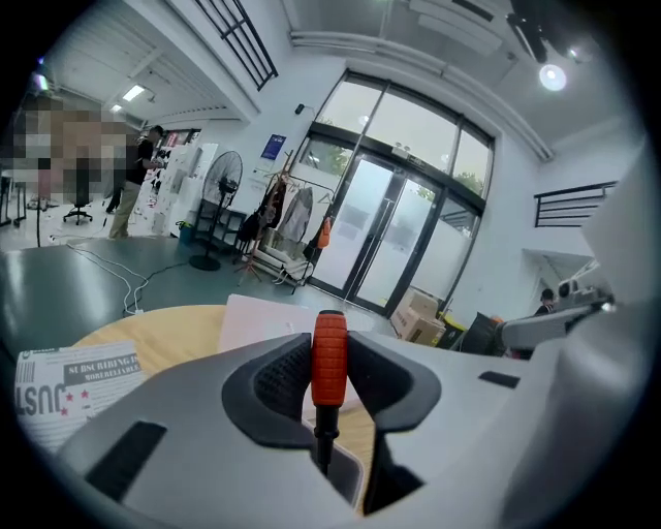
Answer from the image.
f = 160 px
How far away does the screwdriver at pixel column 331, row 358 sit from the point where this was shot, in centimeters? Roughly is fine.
Roughly 8 cm from the viewpoint.
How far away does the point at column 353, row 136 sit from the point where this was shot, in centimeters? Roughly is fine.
Roughly 216 cm from the viewpoint.
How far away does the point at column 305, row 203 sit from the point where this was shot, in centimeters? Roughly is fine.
Roughly 207 cm from the viewpoint.
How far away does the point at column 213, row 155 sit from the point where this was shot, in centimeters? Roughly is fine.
Roughly 181 cm from the viewpoint.
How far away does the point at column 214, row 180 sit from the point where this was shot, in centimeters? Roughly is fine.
Roughly 192 cm from the viewpoint.
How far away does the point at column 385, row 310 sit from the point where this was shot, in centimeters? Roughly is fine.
Roughly 249 cm from the viewpoint.
